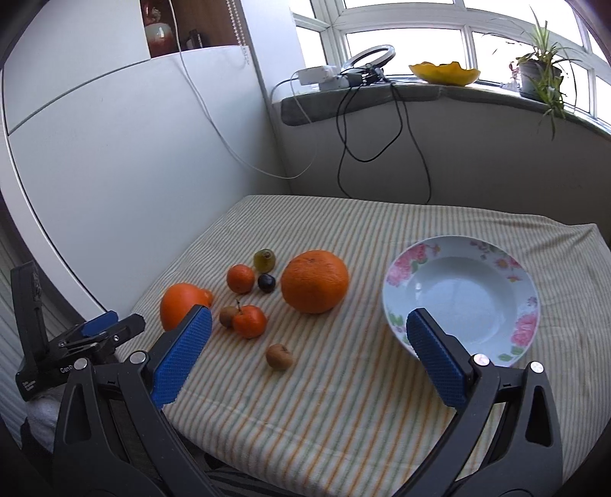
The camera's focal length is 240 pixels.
Can you tell how far the spot at pixel <297, 421> is from the camera?
A: 10.1 cm
B: 16.2 cm
=> B
For the log: distance between the spot at pixel <289, 228> and the spot at pixel <450, 247>?
A: 14.6 cm
B: 25.9 cm
=> B
For this image, determine the depth of the spot at pixel <233, 114>.
A: 49.9 cm
B: 101.0 cm
C: 24.7 cm
=> A
What distance is the spot at pixel <461, 118> from the camera at?
A: 170.5 cm
B: 81.2 cm
C: 38.7 cm
D: 358.0 cm
=> C
Estimate the camera's range to the spot at pixel <437, 207>.
A: 19.6 cm
B: 35.3 cm
C: 114.8 cm
D: 63.7 cm
=> B
Is the spot at pixel <346, 243> at a shallower depth than the spot at pixel <289, 228>?
A: Yes
B: No
=> A
